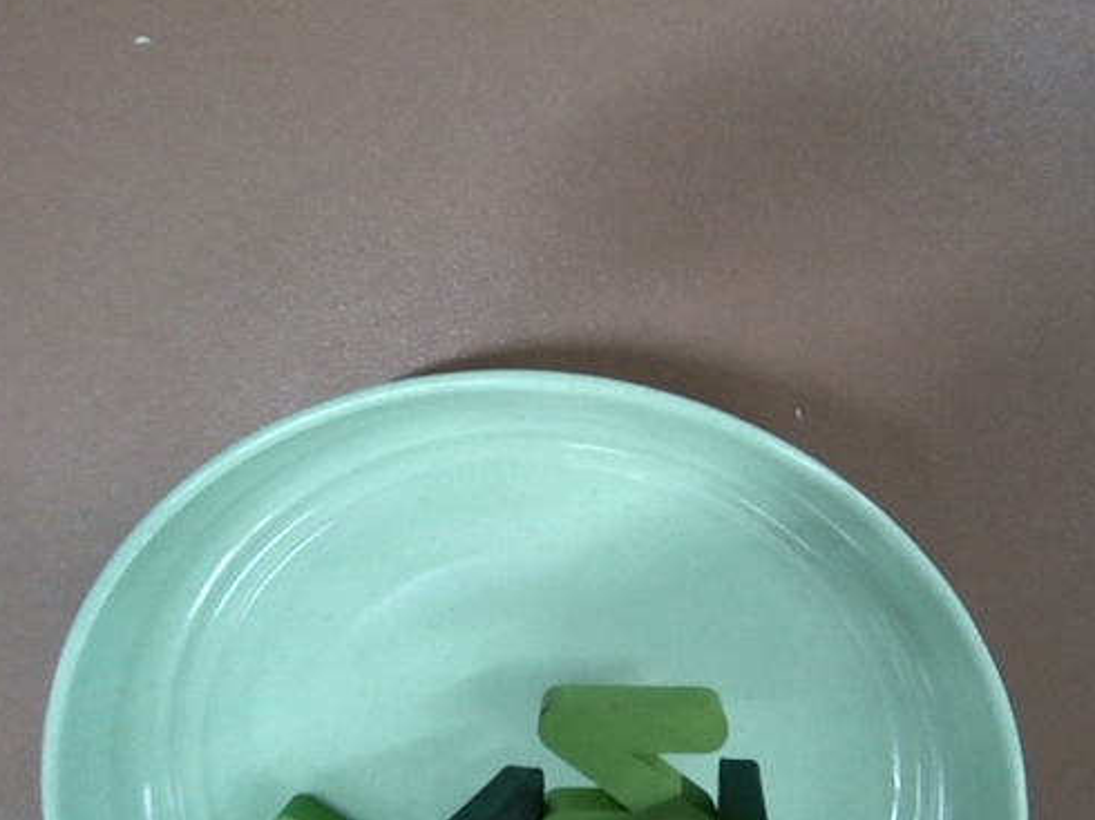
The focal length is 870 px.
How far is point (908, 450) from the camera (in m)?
0.18
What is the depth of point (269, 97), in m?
0.17
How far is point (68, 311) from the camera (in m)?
0.18
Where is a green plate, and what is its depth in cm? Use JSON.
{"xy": [347, 613], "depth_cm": 18.7}
